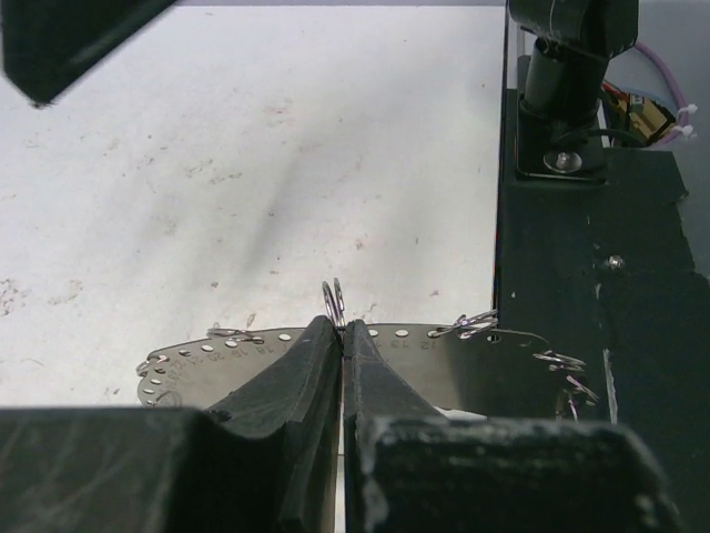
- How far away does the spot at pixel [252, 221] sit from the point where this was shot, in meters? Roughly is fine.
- 0.39 meters
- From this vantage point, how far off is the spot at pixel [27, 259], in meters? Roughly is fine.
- 0.38 meters
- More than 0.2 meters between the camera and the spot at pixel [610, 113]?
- yes
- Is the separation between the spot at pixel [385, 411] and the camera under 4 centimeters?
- no
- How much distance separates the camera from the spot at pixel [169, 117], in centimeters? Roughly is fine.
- 50 centimeters
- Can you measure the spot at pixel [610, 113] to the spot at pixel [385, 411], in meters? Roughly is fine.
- 0.47 meters
